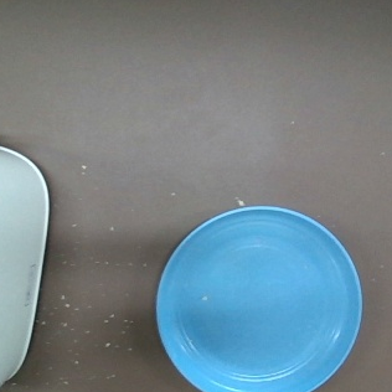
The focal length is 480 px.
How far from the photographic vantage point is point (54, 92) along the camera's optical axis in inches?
18.25

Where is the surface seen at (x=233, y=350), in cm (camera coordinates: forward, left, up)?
(47.3, -3.8, -15.6)

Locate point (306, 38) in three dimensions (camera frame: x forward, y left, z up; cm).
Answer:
(47.2, -10.6, 15.0)

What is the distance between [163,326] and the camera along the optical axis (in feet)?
1.485

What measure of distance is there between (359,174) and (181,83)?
196 mm

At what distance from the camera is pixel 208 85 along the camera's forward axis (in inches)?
18.49

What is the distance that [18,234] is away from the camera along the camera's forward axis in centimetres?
37.4

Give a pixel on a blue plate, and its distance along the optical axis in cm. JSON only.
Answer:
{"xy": [258, 306], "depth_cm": 47.3}

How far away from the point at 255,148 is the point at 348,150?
9.3 centimetres

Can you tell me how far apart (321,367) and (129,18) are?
386mm

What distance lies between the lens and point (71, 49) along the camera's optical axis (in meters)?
0.463

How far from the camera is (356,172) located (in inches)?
18.87

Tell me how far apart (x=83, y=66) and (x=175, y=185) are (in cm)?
14.1

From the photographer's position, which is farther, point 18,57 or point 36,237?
point 18,57

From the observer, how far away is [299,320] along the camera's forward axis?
0.474 meters

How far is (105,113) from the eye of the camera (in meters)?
0.466
